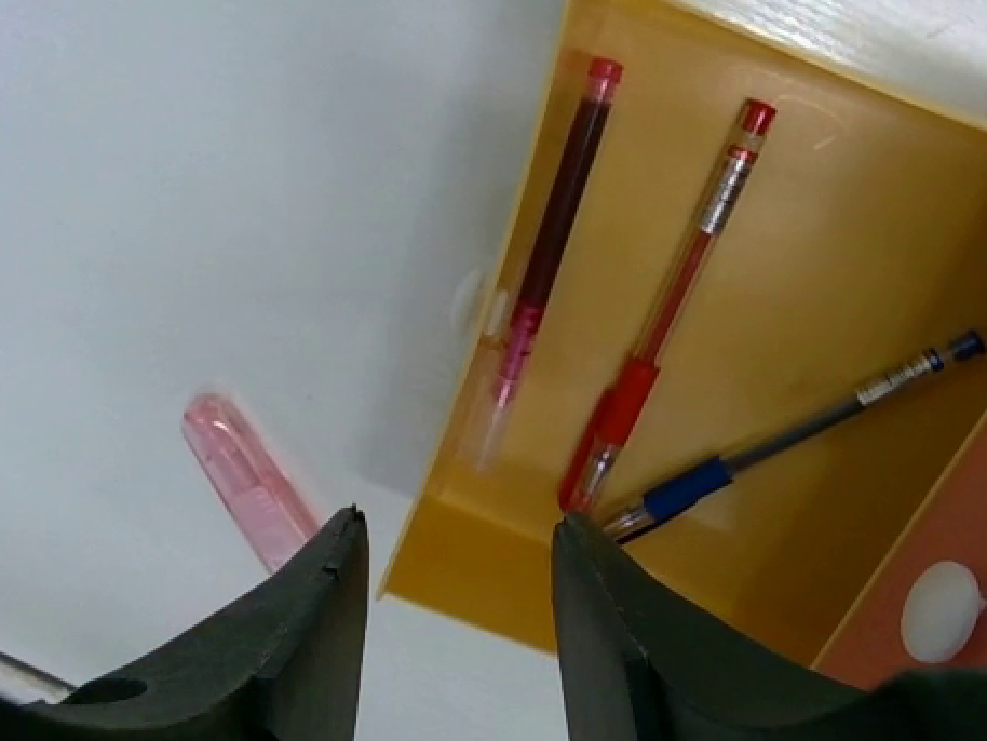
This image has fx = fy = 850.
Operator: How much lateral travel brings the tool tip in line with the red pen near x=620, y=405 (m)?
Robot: Approximately 0.052 m to the right.
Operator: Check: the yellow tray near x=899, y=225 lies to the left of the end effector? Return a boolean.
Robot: False
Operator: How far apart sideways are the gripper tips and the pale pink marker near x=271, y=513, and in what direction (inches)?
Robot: 2.9 in to the left, roughly.
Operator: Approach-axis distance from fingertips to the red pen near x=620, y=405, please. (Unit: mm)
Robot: Approx. 102 mm.
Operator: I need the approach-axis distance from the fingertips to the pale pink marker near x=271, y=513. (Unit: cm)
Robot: Roughly 10.1 cm ahead of the tips.
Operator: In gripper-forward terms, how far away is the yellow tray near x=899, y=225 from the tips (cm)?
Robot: The yellow tray near x=899, y=225 is 11.9 cm ahead.
